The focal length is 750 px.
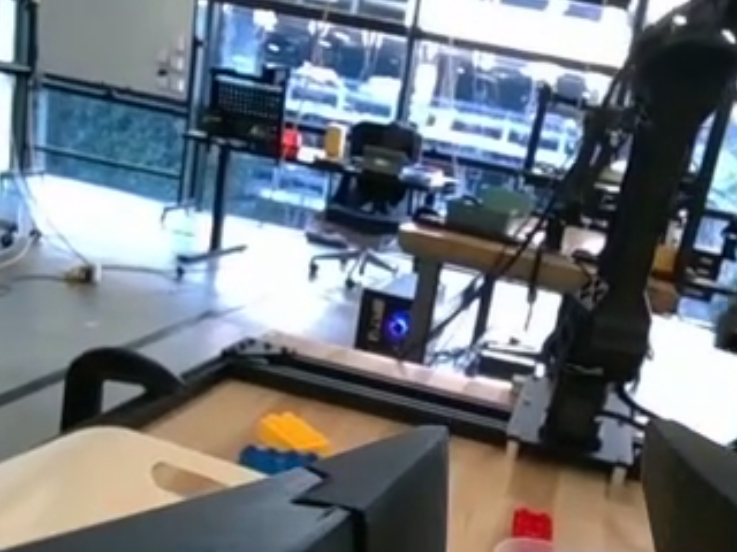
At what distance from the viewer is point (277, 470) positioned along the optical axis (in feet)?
1.975

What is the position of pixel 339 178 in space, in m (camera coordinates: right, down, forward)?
(-0.137, -0.523, 4.143)

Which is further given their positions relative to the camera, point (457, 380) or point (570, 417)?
point (457, 380)

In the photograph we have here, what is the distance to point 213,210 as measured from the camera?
15.518 ft

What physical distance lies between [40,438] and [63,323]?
1.096 metres

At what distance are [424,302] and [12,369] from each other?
1.629m

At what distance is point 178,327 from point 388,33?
215.8 centimetres

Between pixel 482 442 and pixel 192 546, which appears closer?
pixel 192 546

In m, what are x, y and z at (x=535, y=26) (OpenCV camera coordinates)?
(0.960, -1.422, 4.250)

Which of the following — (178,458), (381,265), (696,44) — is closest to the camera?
(178,458)

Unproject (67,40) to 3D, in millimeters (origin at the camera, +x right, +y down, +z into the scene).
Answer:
(-1758, -1395, 4830)

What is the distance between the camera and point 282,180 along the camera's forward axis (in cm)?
474.9

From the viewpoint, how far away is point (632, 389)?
2.424ft

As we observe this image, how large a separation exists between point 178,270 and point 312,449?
387.5 cm

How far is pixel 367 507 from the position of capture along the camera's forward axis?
0.240ft

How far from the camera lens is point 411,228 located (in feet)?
6.894

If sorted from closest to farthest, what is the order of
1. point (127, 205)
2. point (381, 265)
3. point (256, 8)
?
point (381, 265) < point (256, 8) < point (127, 205)

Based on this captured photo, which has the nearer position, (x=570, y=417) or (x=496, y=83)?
(x=570, y=417)

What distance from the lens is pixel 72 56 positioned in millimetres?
4841

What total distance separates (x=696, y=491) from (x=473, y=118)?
4.447 m

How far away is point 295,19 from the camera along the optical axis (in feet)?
15.218

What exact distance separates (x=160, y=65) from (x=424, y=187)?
1881mm

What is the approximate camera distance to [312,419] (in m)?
0.747
